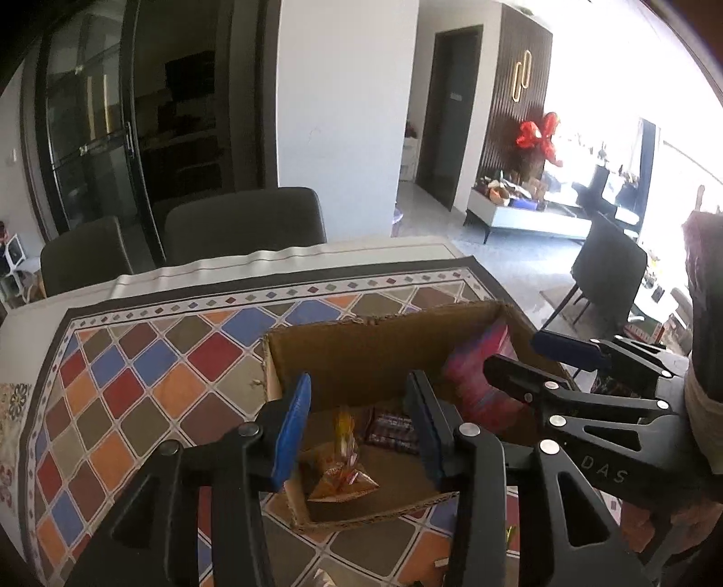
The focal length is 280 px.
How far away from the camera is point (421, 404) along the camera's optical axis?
0.314ft

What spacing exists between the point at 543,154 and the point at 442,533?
280.0cm

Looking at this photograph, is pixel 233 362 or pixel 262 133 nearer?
pixel 233 362

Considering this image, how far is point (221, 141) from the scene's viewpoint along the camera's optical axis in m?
1.141

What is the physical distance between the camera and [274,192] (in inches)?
22.02

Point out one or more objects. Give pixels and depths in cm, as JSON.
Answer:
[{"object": "cardboard box", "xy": [362, 348], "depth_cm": 24.0}, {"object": "tablecloth", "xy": [149, 357], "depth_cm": 33.8}]

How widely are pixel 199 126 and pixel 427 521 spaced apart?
346.3 centimetres

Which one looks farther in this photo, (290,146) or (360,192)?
(360,192)

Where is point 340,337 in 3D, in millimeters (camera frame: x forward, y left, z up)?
(224, 14, -24)

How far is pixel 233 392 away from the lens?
0.321 m

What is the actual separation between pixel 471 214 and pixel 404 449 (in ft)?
8.185

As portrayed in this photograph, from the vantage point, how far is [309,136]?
3.422 feet

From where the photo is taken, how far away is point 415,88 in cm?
268.5

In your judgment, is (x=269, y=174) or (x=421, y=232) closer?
(x=269, y=174)

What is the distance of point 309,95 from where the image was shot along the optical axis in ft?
2.983

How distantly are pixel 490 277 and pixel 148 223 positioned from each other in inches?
62.13

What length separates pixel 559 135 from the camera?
1838 mm

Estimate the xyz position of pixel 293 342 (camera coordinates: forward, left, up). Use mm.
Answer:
(215, 51, -27)
